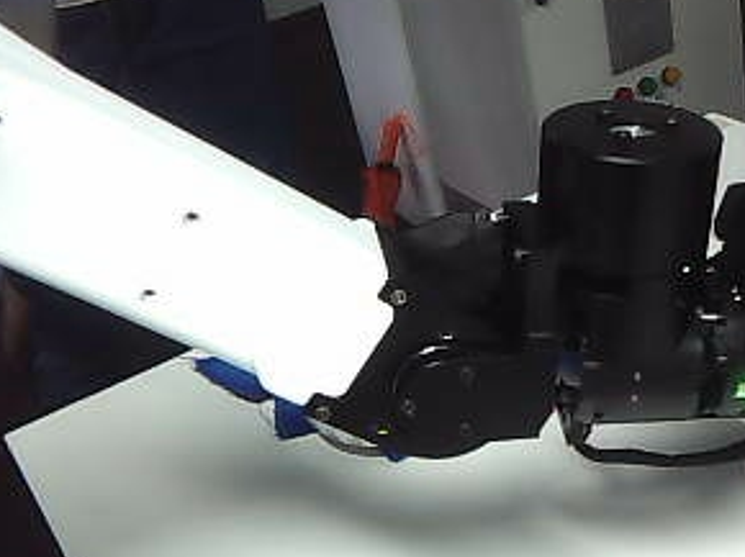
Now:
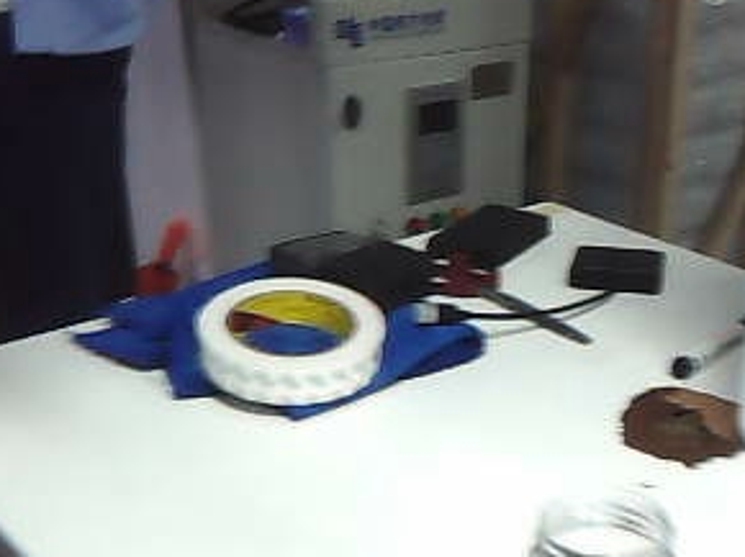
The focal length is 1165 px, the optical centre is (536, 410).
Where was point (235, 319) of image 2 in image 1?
hidden
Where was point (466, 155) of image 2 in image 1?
[674, 7]
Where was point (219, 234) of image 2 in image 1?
[434, 128]
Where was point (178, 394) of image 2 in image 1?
[282, 432]
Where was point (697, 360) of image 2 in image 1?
out of view
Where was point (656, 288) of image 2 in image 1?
out of view
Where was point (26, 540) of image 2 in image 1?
out of view
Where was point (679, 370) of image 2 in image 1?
out of view
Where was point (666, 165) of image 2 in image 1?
out of view
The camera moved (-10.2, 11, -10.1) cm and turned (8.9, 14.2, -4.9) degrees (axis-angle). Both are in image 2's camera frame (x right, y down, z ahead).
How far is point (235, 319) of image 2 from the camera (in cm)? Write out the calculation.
Same point in image 1: hidden, so can't triangulate
Depth by eye: about 74.5 cm
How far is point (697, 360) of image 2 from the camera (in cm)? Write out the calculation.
Same point in image 1: out of view, so can't triangulate
Depth by eye: about 79.2 cm
